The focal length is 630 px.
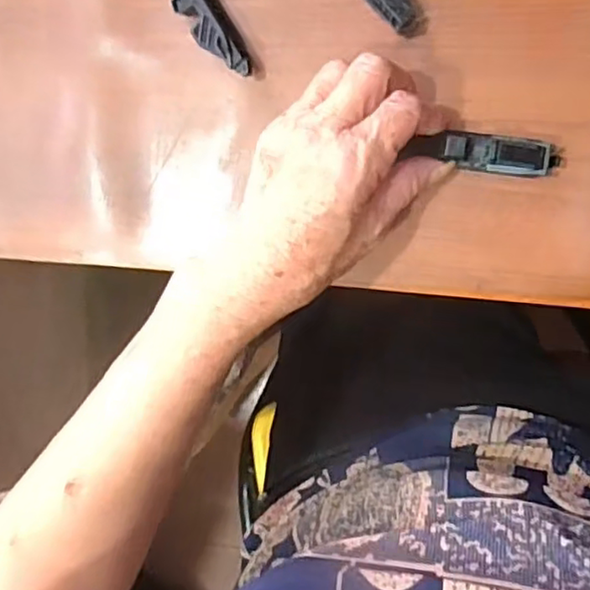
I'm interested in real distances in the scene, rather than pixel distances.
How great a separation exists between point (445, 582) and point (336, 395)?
7.43 inches

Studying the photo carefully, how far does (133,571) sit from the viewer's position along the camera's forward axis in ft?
1.139

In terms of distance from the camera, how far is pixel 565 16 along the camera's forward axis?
0.300 meters

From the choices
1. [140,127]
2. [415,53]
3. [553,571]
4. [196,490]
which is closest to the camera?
[553,571]

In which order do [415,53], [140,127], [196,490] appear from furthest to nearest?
[196,490] → [140,127] → [415,53]

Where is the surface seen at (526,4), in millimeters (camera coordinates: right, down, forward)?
(120, -150, 303)

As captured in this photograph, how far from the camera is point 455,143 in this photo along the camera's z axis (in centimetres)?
30.5

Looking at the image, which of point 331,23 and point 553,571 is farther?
point 331,23

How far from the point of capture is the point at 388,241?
33.7cm

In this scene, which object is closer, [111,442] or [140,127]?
[111,442]

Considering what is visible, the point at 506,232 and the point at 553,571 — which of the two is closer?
the point at 553,571

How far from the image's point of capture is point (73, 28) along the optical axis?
36.1 centimetres

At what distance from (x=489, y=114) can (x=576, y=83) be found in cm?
4.6

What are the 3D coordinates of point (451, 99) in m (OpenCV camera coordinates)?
(0.083, -0.103, 0.318)

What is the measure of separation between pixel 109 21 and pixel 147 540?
0.285m

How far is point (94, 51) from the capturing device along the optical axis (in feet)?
1.182

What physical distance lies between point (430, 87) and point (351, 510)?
0.747 feet

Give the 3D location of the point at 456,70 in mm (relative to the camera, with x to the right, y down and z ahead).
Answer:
(85, -119, 315)

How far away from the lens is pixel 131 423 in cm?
30.5

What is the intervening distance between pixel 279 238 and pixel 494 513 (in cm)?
16.4

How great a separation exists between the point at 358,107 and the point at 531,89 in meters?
0.099

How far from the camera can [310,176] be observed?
0.908 feet

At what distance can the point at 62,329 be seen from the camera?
66.6cm
